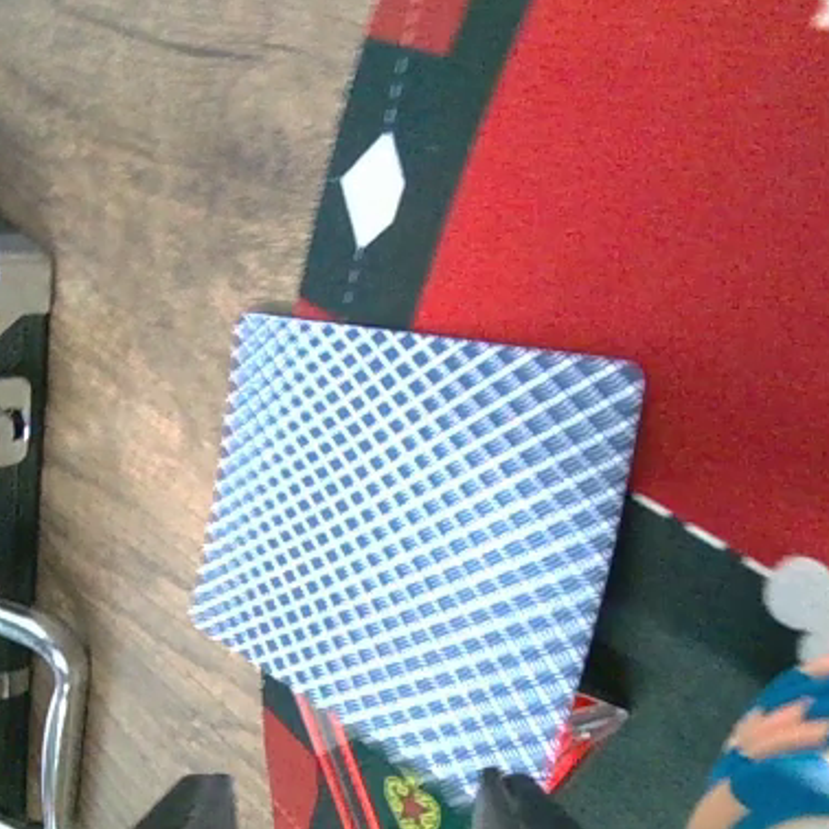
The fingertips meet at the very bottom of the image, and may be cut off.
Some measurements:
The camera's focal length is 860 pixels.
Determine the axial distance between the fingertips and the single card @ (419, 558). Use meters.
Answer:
0.042 m
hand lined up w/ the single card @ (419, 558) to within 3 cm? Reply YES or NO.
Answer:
YES
